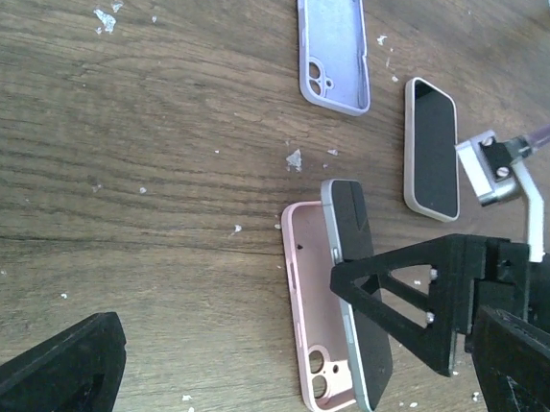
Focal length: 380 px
1. For 'the gripper does not have the phone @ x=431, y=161 on its ___ side' to be accurate in the camera view, which word goes in the blank, left or right?
left
2. Nudging the phone sideways with fingers on its left side in the camera's view: toward the gripper or away from the gripper?
away from the gripper
